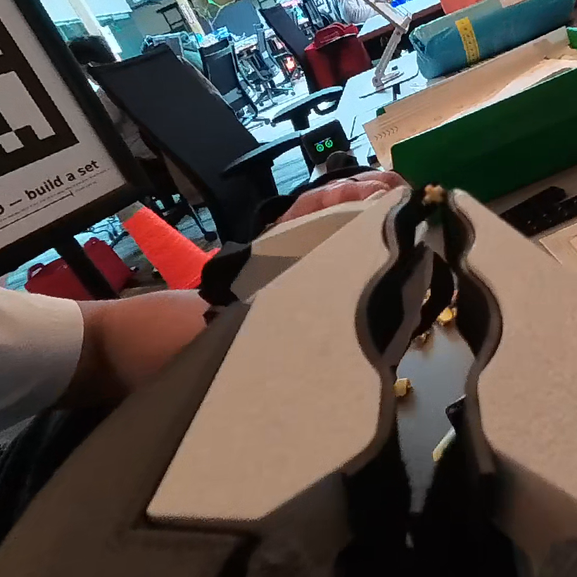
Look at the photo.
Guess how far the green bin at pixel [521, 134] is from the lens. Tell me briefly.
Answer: Depth: 53.2 cm.
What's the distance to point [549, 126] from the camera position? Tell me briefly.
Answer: About 52.6 cm from the camera.
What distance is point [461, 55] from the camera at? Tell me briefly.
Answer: The depth is 118.4 cm.
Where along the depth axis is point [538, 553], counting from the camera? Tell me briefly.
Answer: It's about 6.8 cm away.
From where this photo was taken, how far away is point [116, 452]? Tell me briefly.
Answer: Point [116, 452] sits about 8.0 cm away.
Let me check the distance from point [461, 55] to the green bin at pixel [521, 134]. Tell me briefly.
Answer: They're about 76.3 cm apart.
